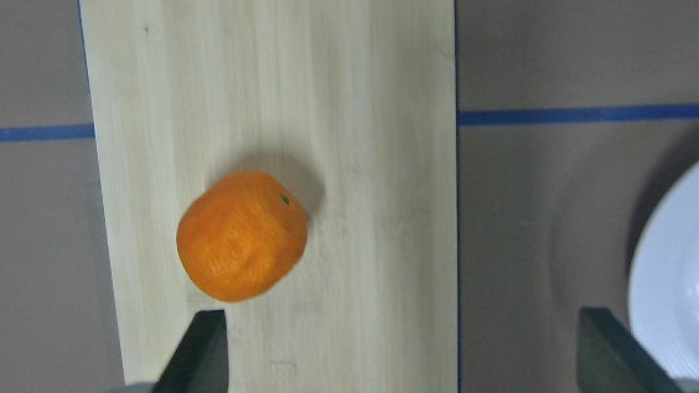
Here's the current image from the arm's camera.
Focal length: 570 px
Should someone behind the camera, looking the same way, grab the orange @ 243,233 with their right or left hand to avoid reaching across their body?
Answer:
Left
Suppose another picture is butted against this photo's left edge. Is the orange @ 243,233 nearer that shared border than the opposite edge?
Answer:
Yes
